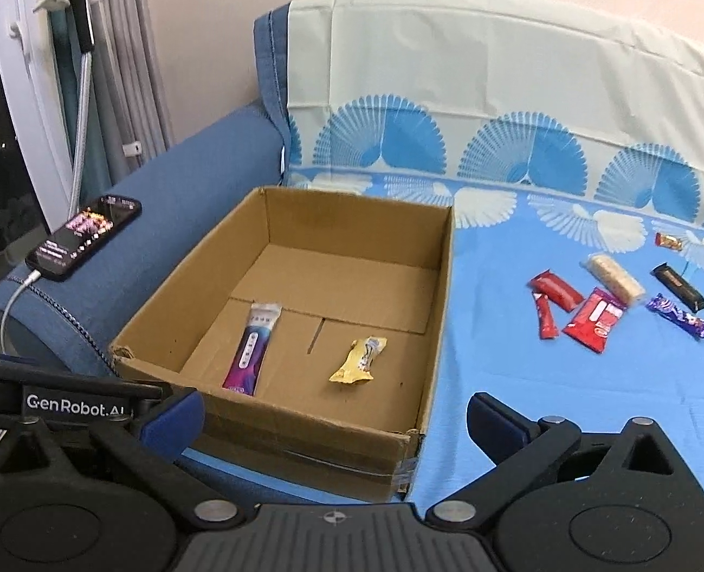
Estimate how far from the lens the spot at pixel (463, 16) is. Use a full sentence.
The camera's distance to the spot at pixel (463, 16) comes out to 631 mm.

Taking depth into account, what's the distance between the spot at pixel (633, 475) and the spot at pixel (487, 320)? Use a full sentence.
The distance of the spot at pixel (633, 475) from the spot at pixel (487, 320) is about 489 mm.

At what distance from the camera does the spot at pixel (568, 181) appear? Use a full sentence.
From where the picture was taken, the spot at pixel (568, 181) is about 727 mm away.

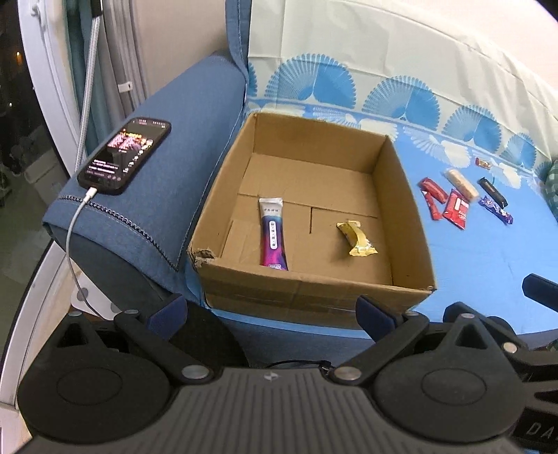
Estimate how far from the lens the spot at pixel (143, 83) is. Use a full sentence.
The camera's distance to the spot at pixel (143, 83) comes out to 841 mm.

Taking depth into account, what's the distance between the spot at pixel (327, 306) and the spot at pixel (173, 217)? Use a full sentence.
The distance of the spot at pixel (327, 306) from the spot at pixel (173, 217) is about 227 mm.

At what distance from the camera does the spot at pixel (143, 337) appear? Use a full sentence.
From where the picture was taken, the spot at pixel (143, 337) is about 74 mm away.

